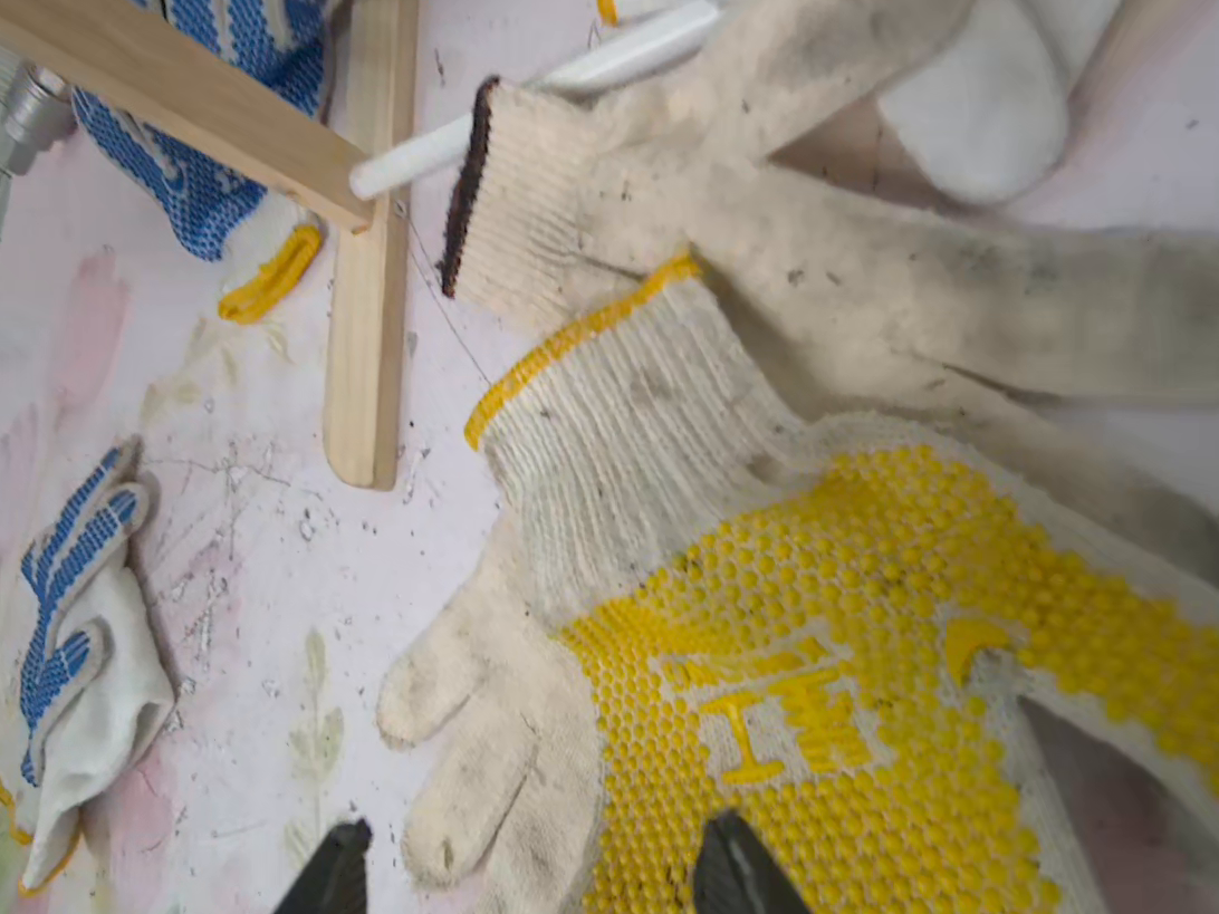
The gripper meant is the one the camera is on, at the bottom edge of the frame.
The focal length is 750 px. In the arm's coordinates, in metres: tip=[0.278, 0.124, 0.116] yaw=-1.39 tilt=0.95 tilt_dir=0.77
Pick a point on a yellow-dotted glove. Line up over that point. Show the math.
Yellow-dotted glove: at (815, 596)
Where the gripper would land: (779, 783)
Offset right in the image: about 0.019 m
Offset up in the image: about 0.035 m
Image right, in the arm's axes = (cos(yaw), sin(yaw)) = (cos(-1.39), sin(-1.39)) = (0.180, -0.984)
Image up, in the arm's axes = (-sin(yaw), cos(yaw)) = (0.984, 0.180)
Move = offset right * image right + offset up * image up = 0.019 * (0.180, -0.984) + 0.035 * (0.984, 0.180) = (0.038, -0.012) m
Goal = tip + move = (0.278, 0.124) + (0.038, -0.012) = (0.316, 0.112) m
Length of the move = sqrt(0.038^2 + (-0.012)^2) = 0.040 m
Already lined up (within 0.02 m)? 0.040 >= 0.02, so no
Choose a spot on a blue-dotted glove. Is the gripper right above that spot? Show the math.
Blue-dotted glove: at (107, 508)
Where the gripper would land: (779, 783)
Offset right in the image: about -0.355 m
Offset up in the image: about 0.097 m
Image right, in the arm's axes = (cos(yaw), sin(yaw)) = (cos(-1.39), sin(-1.39)) = (0.180, -0.984)
Image up, in the arm's axes = (-sin(yaw), cos(yaw)) = (0.984, 0.180)
Move = offset right * image right + offset up * image up = -0.355 * (0.180, -0.984) + 0.097 * (0.984, 0.180) = (0.032, 0.367) m
Goal = tip + move = (0.278, 0.124) + (0.032, 0.367) = (0.310, 0.491) m
Length of the move = sqrt(0.032^2 + 0.367^2) = 0.368 m
Lined up (within 0.02 m)? 0.368 >= 0.02, so no
